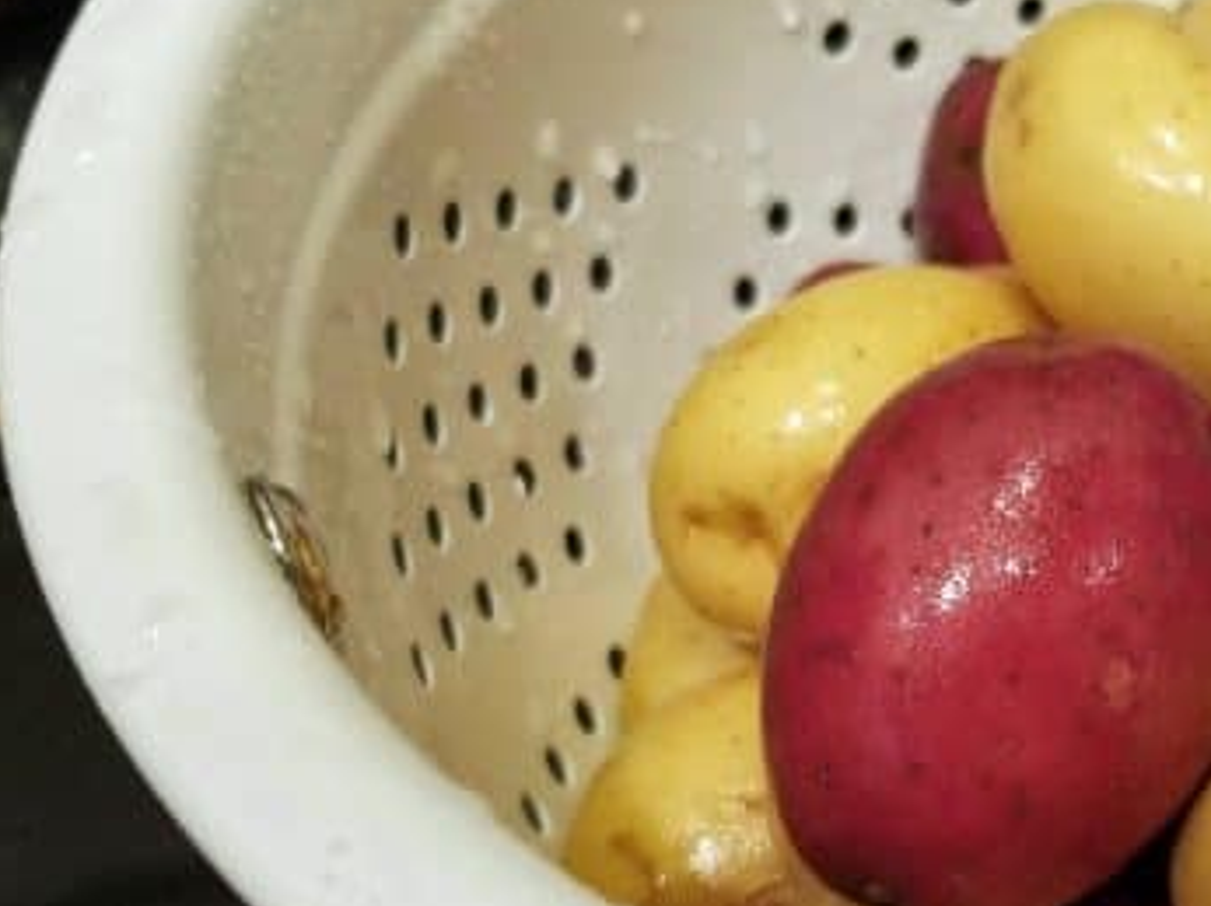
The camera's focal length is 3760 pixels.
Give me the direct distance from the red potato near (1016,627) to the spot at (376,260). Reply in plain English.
The distance is about 9.9 centimeters.
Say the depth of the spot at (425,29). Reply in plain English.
That's 44.6 centimeters.
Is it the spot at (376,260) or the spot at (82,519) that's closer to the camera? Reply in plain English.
The spot at (82,519), it seems.
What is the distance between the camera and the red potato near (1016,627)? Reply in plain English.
The red potato near (1016,627) sits about 39.0 centimeters away.
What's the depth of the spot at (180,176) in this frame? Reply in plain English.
About 39.9 centimeters from the camera.
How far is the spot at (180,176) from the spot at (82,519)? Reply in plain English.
My estimate is 4.9 centimeters.
